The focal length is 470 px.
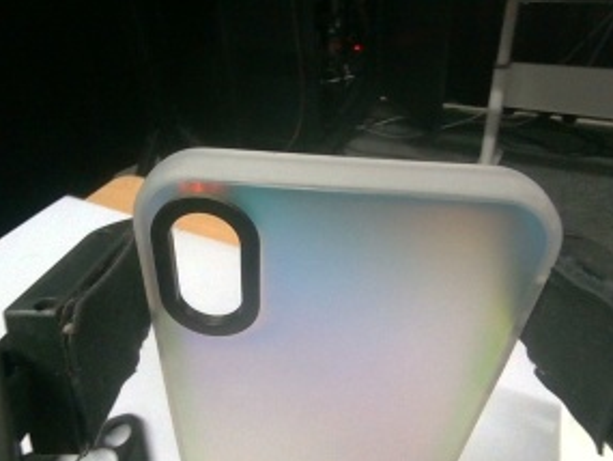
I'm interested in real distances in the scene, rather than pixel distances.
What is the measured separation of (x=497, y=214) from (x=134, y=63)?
5.185ft

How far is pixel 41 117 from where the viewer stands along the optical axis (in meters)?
1.23

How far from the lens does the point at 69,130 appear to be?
1330 mm

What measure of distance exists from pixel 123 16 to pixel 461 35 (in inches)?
51.09

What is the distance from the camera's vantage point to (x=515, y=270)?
0.08 metres

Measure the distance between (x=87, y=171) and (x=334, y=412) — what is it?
1.52 metres

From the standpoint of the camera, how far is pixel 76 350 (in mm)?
65

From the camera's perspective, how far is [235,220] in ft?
0.24

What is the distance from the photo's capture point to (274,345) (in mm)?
87

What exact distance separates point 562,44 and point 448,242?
171.7 centimetres

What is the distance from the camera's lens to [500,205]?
0.07 meters

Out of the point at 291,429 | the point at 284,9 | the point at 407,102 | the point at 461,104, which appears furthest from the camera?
the point at 461,104

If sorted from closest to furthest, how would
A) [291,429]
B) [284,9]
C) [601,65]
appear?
1. [291,429]
2. [284,9]
3. [601,65]

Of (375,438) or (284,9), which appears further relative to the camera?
(284,9)

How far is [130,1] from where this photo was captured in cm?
130.9

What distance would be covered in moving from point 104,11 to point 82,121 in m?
0.33

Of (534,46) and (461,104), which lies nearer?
(534,46)

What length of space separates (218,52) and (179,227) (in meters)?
1.09

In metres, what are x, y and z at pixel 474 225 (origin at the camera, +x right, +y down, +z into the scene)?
(0.025, -0.001, 0.072)

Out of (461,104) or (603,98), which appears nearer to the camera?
(603,98)

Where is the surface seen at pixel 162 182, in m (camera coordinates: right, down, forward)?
(-0.022, -0.007, 0.071)

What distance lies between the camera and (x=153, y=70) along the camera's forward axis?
4.733ft

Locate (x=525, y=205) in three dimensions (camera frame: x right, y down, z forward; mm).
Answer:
(32, -4, 70)
